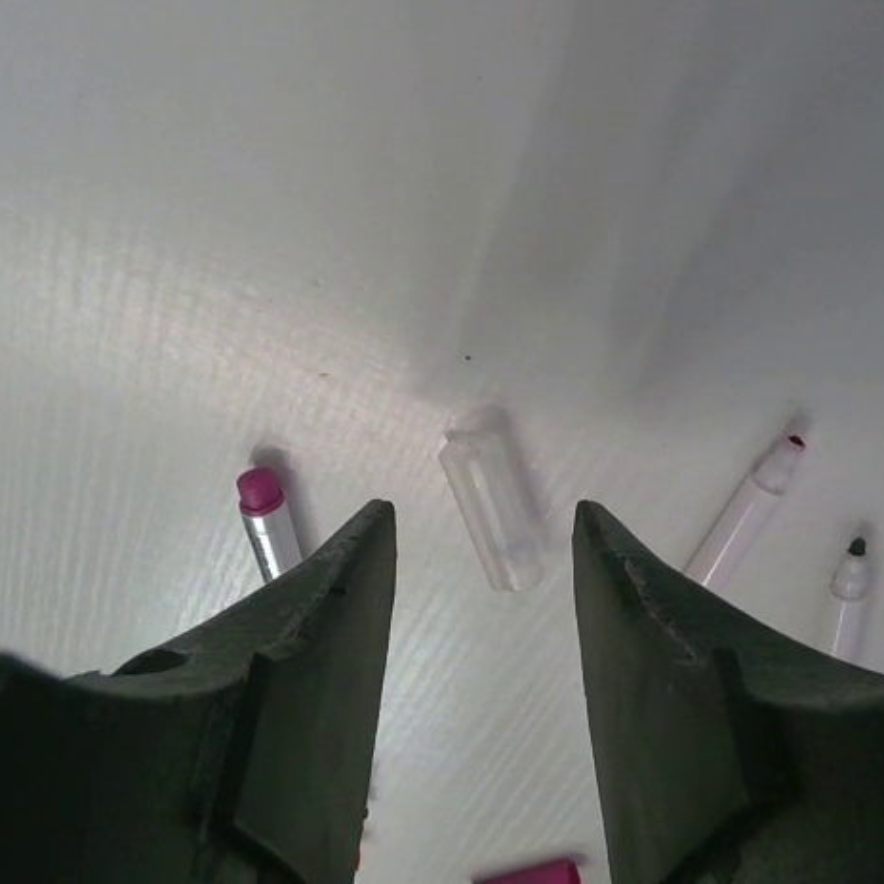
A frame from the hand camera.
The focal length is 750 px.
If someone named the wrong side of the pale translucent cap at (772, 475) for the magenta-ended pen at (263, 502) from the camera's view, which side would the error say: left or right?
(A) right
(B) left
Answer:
A
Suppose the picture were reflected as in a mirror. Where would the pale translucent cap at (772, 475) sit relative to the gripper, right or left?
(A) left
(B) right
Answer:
A
